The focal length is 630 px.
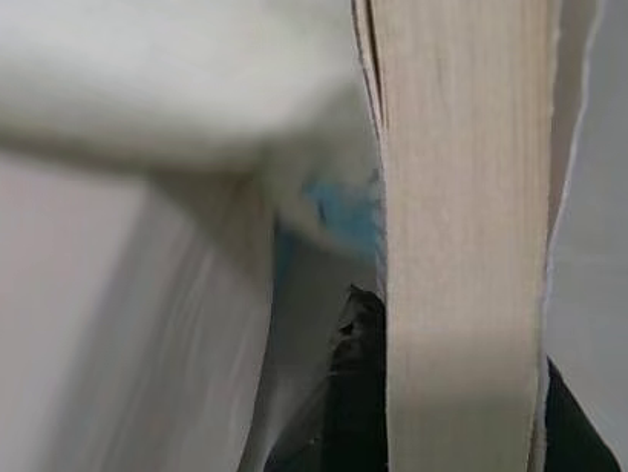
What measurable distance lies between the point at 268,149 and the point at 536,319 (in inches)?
11.48

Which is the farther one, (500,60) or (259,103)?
(259,103)

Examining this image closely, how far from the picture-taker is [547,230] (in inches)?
2.42

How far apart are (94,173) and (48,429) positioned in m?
0.140

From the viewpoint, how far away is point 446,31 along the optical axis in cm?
6.1

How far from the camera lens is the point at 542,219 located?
0.059 metres

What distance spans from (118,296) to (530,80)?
13.68 inches

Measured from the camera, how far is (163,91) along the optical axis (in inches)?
12.39

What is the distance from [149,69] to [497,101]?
282mm

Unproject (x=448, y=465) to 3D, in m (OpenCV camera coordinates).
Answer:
(0.013, 0.022, 0.060)

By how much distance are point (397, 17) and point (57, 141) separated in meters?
0.338

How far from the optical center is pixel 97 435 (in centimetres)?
37.9

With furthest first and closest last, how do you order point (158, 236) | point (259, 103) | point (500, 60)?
point (158, 236)
point (259, 103)
point (500, 60)

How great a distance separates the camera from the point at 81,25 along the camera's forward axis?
32.3 cm

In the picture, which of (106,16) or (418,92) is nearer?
(418,92)

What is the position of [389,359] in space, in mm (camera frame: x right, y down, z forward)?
(8, 12, 62)

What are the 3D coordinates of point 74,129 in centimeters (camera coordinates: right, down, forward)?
(-12.8, -5.6, 34.8)

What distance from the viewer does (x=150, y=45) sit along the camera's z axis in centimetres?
32.0

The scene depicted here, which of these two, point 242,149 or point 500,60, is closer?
point 500,60

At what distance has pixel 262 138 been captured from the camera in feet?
1.085

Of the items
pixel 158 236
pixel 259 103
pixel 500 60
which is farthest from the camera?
pixel 158 236

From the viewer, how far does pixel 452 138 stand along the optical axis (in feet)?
0.202
